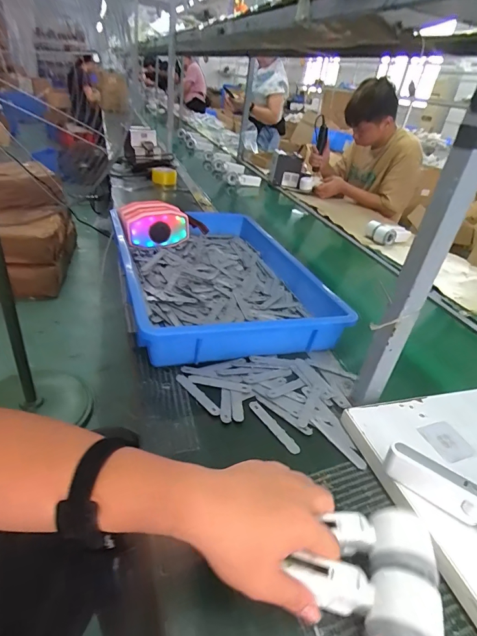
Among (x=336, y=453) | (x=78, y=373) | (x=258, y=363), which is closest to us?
(x=336, y=453)

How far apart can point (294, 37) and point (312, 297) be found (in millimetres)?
899

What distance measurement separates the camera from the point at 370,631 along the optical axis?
0.967ft

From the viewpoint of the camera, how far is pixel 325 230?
1.723 meters

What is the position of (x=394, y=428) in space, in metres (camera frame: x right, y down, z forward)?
(0.210, 0.149, 0.495)

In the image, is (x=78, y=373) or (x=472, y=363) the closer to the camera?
(x=472, y=363)

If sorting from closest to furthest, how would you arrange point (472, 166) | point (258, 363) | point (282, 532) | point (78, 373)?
point (282, 532) < point (472, 166) < point (258, 363) < point (78, 373)

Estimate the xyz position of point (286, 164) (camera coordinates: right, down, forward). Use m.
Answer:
(0.223, -0.717, 1.716)

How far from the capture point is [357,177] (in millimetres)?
1742

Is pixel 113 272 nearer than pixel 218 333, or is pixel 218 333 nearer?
pixel 218 333

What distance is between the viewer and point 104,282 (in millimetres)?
2027

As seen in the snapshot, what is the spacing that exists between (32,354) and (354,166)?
1.704 meters

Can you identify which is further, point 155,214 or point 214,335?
point 155,214

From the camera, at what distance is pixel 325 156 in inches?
63.74

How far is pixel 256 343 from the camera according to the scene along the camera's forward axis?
1.977 feet

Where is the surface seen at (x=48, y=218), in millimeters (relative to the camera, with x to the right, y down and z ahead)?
(-1034, -543, 2001)

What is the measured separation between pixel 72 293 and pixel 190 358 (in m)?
1.686

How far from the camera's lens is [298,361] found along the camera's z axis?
24.64 inches

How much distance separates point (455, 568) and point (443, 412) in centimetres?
22.1

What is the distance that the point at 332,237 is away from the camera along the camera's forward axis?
1774 millimetres

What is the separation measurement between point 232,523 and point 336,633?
0.147 metres

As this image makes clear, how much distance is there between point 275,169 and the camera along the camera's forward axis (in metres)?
1.760

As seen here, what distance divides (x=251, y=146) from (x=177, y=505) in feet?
7.274
